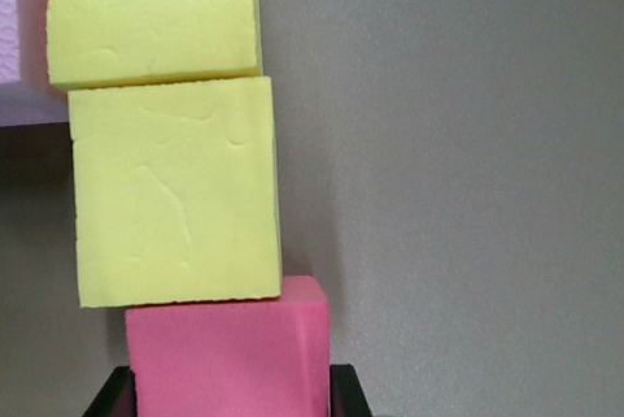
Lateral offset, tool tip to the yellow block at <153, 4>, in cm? 2.3cm to the left
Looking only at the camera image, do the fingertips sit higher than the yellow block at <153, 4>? no
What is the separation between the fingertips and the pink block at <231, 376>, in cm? 1.9cm
